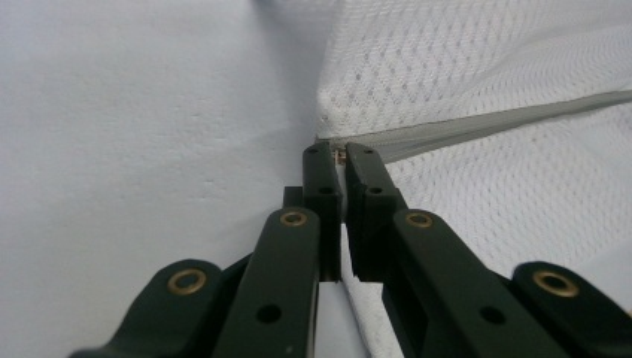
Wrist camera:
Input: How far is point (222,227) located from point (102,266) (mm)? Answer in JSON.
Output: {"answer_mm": 37}
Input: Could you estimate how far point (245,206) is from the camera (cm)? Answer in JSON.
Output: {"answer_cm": 11.8}
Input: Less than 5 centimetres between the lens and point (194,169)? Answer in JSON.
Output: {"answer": false}
